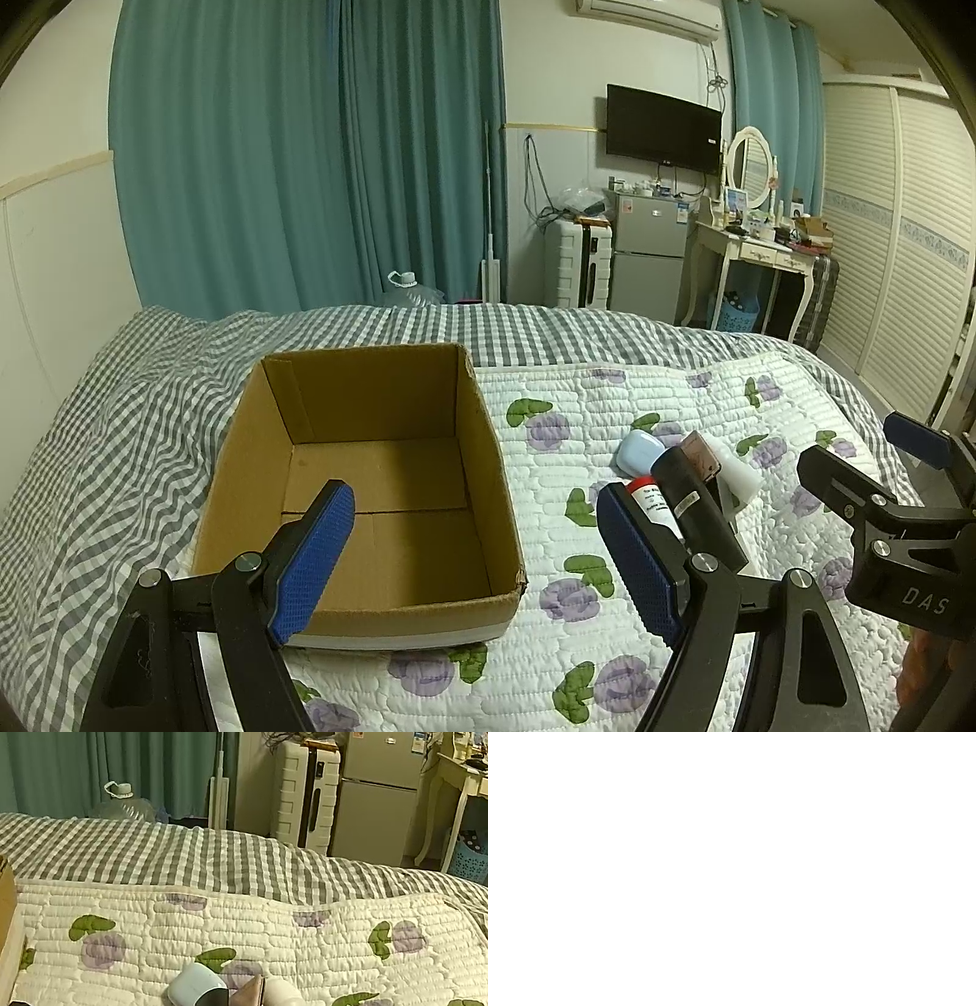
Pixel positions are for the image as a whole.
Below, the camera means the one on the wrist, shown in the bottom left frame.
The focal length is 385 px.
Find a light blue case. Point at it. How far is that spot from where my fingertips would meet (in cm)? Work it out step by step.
Where the fingertips would meet: pixel (205, 1001), depth ≈ 12.9 cm
Light blue case: pixel (193, 986), depth ≈ 36.2 cm
Ahead = object depth − fingertip depth = 36.2 − 12.9 = 23.3 cm
Right of the fingertips ≈ -0.8 cm
Down from the fingertips ≈ 5.0 cm
Total distance = √(ahead² + right² + down²) = √(23.3² + (-0.8)² + 5.0²) = 23.8 cm
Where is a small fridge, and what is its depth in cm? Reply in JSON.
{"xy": [378, 789], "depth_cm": 166.2}
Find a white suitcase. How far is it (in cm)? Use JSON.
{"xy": [306, 795], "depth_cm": 172.5}
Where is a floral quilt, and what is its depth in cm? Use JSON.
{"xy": [327, 951], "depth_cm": 39.1}
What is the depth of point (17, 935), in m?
0.352
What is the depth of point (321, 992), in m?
0.371
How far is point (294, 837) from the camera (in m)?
1.843
